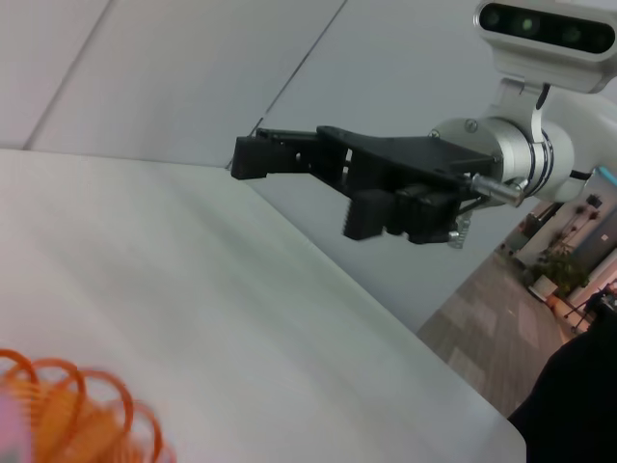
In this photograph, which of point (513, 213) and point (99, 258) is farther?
point (513, 213)

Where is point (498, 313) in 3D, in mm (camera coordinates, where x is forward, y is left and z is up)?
(4071, -1355, -551)

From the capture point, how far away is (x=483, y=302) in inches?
160.02

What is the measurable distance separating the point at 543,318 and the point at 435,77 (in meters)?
4.71

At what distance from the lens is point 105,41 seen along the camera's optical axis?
0.52 metres

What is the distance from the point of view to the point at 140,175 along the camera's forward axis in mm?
652

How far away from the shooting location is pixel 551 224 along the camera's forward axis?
5336mm

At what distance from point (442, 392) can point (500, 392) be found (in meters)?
2.27

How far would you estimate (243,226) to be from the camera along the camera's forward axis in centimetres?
73.1

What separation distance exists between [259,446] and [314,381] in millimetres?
128

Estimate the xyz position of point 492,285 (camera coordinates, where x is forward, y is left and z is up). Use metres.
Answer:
(4.749, -1.528, -0.418)

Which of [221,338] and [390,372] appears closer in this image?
[221,338]

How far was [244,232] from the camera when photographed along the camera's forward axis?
2.337 feet

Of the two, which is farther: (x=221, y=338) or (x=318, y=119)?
(x=318, y=119)

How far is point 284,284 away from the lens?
0.66 meters

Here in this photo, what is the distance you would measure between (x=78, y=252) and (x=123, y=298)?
0.05 meters

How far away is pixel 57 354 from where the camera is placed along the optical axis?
1.168 feet

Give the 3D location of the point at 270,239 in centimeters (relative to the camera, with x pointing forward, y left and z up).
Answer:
(75.0, 4.1, -0.7)

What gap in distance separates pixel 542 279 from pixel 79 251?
5396 millimetres

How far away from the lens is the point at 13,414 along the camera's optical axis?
291 millimetres

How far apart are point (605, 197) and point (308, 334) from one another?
5.13m

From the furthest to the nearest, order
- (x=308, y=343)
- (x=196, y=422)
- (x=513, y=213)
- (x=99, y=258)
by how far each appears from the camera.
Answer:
(x=513, y=213) > (x=308, y=343) > (x=99, y=258) > (x=196, y=422)

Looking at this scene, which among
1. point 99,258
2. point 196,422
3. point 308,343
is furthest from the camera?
point 308,343
